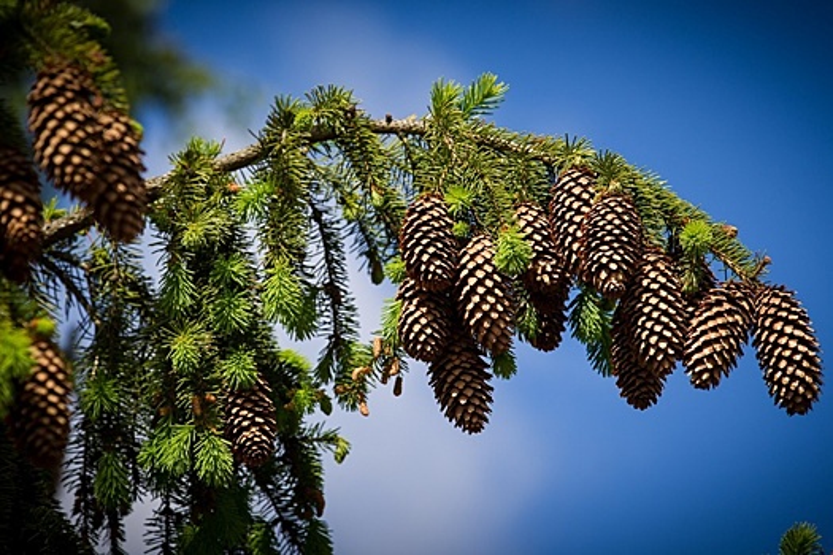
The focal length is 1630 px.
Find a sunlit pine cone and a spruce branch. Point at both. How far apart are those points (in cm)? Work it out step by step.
Sunlit pine cone: at (43, 408), depth ≈ 121.1 cm
Spruce branch: at (399, 130), depth ≈ 161.7 cm
Difference across the image ≈ 35.5 cm
Depth difference = 161.7 - 121.1 = 40.6 cm
Straight-line distance = sqrt(difference across the image^2 + depth difference^2) = sqrt(35.5^2 + 40.6^2) = 53.9 cm
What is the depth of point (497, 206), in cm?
147.0
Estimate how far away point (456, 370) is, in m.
1.420
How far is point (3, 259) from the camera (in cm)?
122.8
